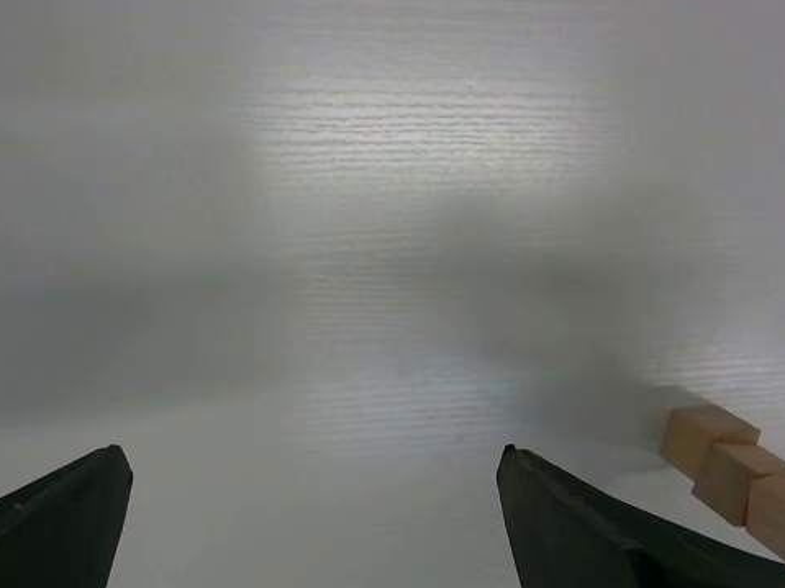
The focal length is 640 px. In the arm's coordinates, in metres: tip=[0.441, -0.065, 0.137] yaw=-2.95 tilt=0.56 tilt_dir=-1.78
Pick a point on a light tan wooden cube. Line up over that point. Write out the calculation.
Light tan wooden cube: at (735, 465)
Going straight down, the gripper lands at: (248, 322)
Error right in the image ≈ 0.220 m
Error up in the image ≈ -0.075 m
Image right, in the arm's axes = (cos(yaw), sin(yaw)) = (cos(-2.95), sin(-2.95)) = (-0.982, -0.190)
Image up, in the arm's axes = (-sin(yaw), cos(yaw)) = (0.190, -0.982)
Move = error right × image right + error up × image up = 0.220 × (-0.982, -0.190) + (-0.075) × (0.190, -0.982) = (-0.230, 0.032) m
New position = tip + move = (0.441, -0.065) + (-0.230, 0.032) = (0.211, -0.033) m
Distance to move = √((-0.230)² + 0.032²) = 0.232 m
Lined up already (within 0.02 m)? 0.232 ≥ 0.02, so no
